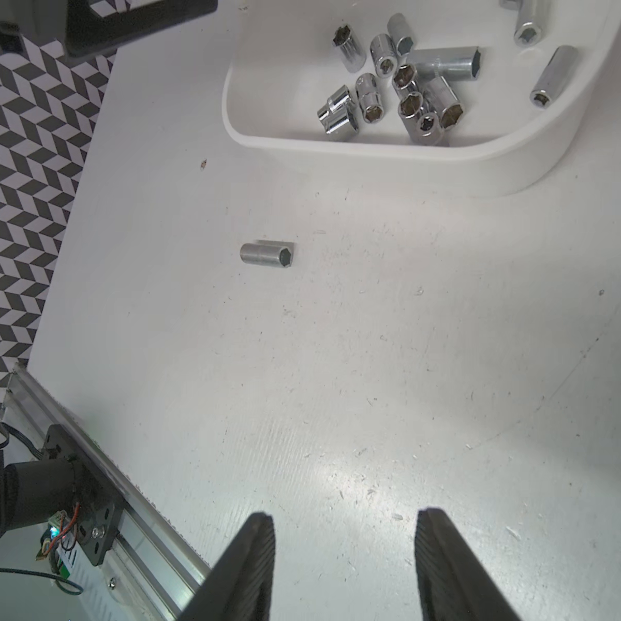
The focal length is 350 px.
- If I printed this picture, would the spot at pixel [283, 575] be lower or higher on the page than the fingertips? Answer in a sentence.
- The spot at pixel [283, 575] is lower in the picture.
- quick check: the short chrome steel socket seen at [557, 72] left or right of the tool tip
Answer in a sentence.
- To line up with the short chrome steel socket seen at [557, 72], the gripper must shift right.
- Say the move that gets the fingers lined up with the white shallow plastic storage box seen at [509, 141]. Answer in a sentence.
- Aiming the tool tip at the white shallow plastic storage box seen at [509, 141] without moving forward requires 7.5 cm right and 8.6 cm up.
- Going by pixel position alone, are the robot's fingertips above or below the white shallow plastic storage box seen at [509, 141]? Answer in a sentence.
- The robot's fingertips appear below the white shallow plastic storage box seen at [509, 141] in the picture.
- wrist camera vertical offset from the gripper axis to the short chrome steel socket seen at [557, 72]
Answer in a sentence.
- In the tool frame, the up-or-down offset from the tool line to the short chrome steel socket seen at [557, 72] is 11.6 cm up.
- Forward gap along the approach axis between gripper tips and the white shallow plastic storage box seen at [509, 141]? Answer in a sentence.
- The gripper's remaining advance to be level with the white shallow plastic storage box seen at [509, 141] is 9.8 cm.
